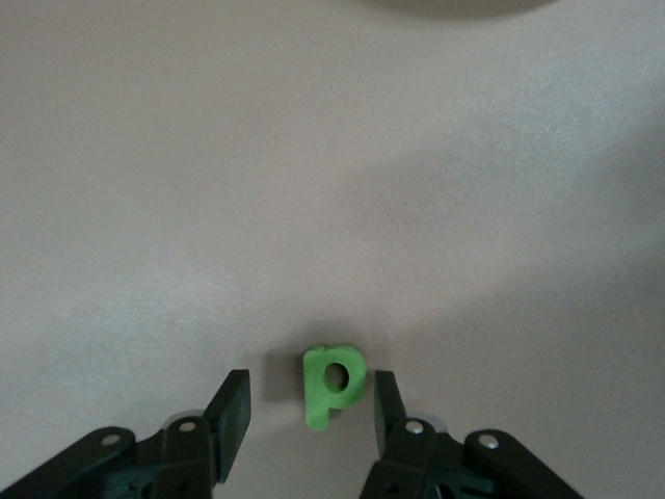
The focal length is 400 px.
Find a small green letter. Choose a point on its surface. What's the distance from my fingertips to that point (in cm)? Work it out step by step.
Where the fingertips would meet: at (310, 406), depth ≈ 16.4 cm
Small green letter: at (324, 395), depth ≈ 15.8 cm
Ahead = object depth - fingertip depth = 15.8 - 16.4 = -0.6 cm
Right of the fingertips ≈ 0.6 cm
Down from the fingertips ≈ -0.7 cm
Straight-line distance = √(ahead² + right² + down²) = √((-0.6)² + 0.6² + (-0.7)²) = 1.1 cm
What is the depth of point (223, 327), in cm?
16.7
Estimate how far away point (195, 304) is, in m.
0.168
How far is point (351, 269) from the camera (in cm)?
16.3
